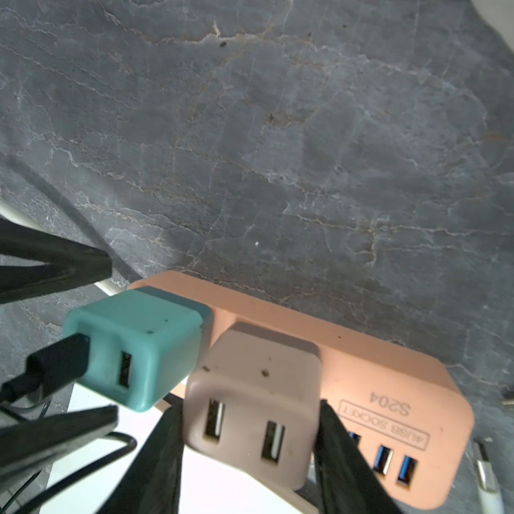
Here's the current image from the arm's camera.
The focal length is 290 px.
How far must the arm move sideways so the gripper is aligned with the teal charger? 36 millimetres to the left, roughly.
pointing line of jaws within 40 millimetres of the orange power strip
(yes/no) no
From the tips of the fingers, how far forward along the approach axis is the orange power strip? The orange power strip is 13 millimetres ahead.
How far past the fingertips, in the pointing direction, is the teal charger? Estimated 17 millimetres.
